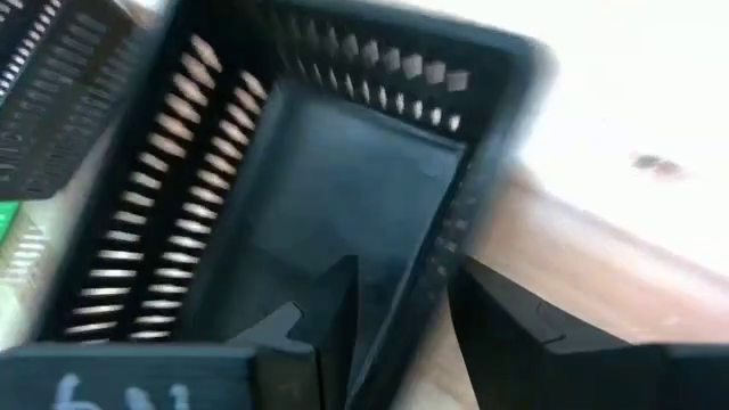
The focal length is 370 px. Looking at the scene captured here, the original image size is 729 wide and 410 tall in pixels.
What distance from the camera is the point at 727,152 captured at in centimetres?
11.2

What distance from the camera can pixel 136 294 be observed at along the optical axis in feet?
0.487

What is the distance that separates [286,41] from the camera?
14.0 centimetres

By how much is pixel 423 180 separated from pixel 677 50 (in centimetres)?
9.4

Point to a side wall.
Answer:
(439,240)

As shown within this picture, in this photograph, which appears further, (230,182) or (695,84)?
(230,182)

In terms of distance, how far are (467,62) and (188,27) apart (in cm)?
9.8

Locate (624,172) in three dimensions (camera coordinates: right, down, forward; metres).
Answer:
(0.086, -0.011, 0.121)

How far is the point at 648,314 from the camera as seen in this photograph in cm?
11.3

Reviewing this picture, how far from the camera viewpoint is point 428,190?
143mm

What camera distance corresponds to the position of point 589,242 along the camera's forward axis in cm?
12.2

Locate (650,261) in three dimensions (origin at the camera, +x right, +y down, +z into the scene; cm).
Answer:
(9.0, 1.7, 11.5)

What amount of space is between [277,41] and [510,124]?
0.099 metres

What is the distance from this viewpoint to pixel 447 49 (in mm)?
100

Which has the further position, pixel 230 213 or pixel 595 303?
pixel 230 213

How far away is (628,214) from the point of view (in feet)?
0.391

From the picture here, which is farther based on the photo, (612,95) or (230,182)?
(230,182)
